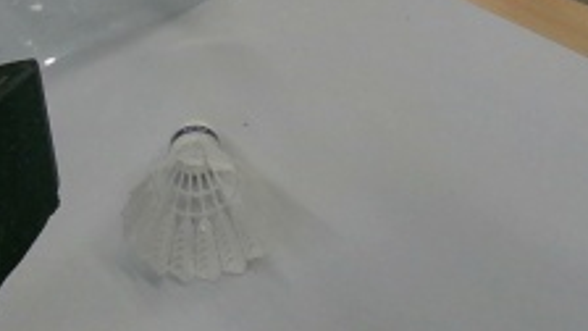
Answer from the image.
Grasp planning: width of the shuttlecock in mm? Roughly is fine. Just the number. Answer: 55
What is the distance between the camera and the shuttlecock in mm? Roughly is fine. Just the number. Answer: 276
